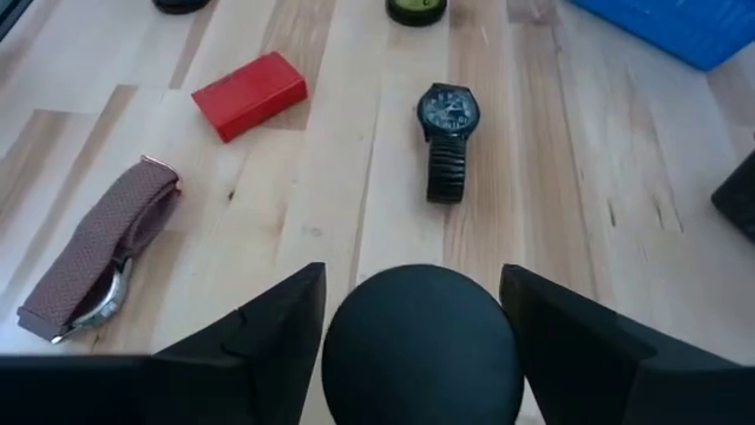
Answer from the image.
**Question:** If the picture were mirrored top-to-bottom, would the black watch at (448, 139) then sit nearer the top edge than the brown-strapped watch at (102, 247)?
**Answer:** no

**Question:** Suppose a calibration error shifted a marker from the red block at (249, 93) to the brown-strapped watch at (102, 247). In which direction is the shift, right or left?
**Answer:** left

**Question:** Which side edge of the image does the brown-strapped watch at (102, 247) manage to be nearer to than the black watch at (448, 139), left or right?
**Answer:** left

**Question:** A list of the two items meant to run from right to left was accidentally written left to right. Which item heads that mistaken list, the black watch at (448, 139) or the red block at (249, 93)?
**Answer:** the red block

